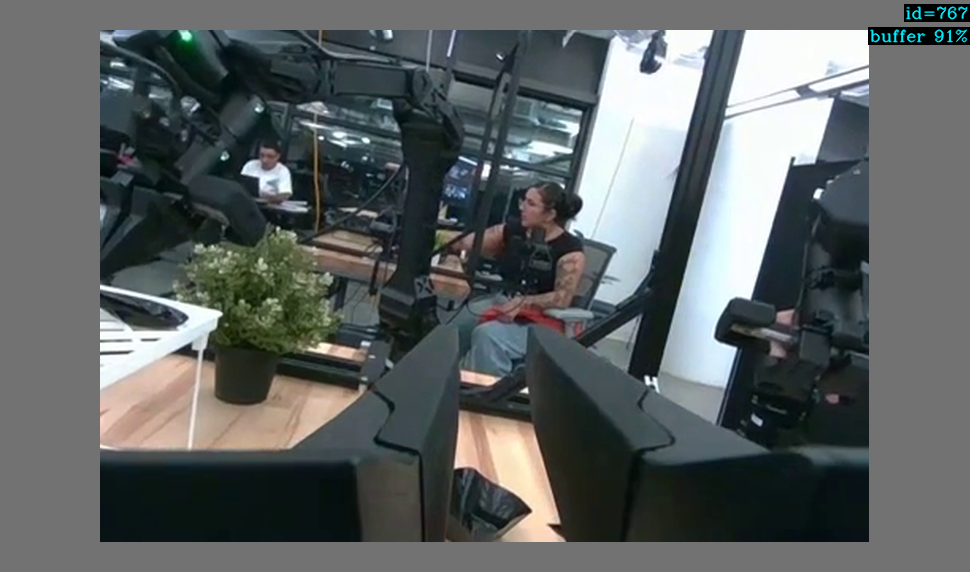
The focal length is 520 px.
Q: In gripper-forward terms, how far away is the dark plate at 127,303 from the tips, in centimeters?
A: 29.2
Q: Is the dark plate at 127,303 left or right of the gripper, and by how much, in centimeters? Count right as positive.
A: -28.0
